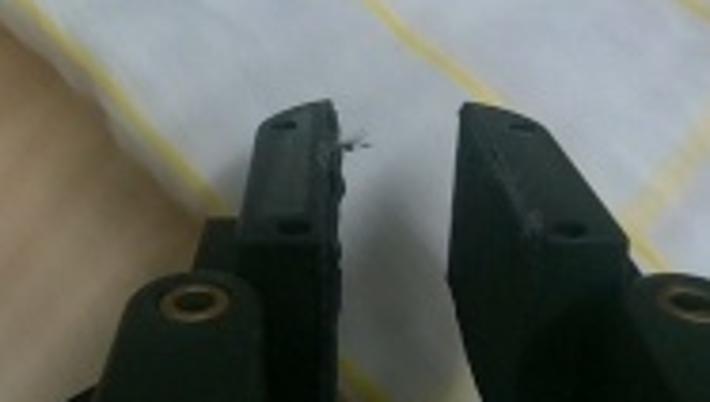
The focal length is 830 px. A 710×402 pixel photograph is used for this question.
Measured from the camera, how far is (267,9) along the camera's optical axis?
14.5cm

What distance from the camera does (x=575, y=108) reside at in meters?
0.14

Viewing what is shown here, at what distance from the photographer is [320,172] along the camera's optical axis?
87 millimetres

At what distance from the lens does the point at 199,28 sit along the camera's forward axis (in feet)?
0.46

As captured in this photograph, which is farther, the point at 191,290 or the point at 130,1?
the point at 130,1

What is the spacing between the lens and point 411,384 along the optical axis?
0.332ft

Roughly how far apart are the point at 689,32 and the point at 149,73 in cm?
9.8

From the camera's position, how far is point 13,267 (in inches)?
4.72

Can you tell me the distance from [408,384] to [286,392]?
26 millimetres

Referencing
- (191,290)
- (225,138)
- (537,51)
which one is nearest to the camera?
(191,290)

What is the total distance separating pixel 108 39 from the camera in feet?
0.43

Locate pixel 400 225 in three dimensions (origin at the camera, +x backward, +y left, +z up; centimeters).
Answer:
(-11.5, -0.6, -0.3)

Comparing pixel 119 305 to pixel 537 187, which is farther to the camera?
pixel 119 305

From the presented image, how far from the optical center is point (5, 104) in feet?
0.43

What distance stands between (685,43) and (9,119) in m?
0.12

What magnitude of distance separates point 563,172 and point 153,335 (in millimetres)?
45

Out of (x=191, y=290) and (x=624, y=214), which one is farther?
(x=624, y=214)

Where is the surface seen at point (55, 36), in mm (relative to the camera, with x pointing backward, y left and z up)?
(-130, 49, 27)

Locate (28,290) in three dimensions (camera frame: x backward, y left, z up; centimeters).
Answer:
(-11.9, 4.8, -1.3)

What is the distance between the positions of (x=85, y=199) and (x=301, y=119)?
0.05 m

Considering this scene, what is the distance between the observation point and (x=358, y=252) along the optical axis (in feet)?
0.36

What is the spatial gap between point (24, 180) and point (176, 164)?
0.03m

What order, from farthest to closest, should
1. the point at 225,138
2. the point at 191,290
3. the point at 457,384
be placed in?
the point at 225,138 → the point at 457,384 → the point at 191,290
